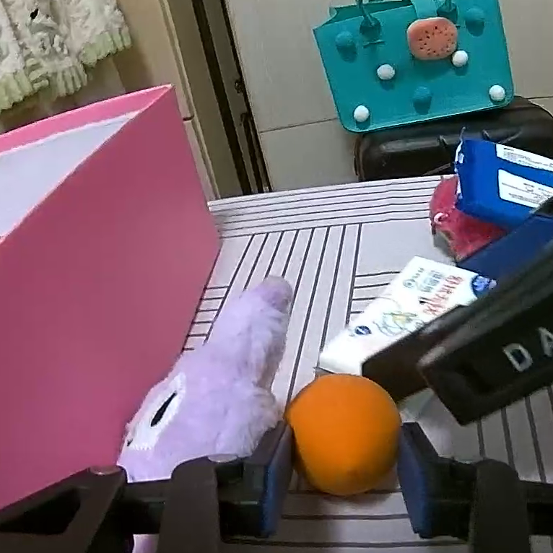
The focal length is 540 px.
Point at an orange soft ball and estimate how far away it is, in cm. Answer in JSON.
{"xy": [344, 432], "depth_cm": 14.9}
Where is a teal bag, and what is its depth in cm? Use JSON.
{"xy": [414, 59], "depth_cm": 78.2}
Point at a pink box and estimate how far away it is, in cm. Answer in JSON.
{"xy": [46, 333], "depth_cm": 15.0}
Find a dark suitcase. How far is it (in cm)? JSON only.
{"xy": [406, 154], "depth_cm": 83.0}
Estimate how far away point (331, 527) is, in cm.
16.7
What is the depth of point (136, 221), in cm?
22.2
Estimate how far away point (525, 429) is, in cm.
18.7
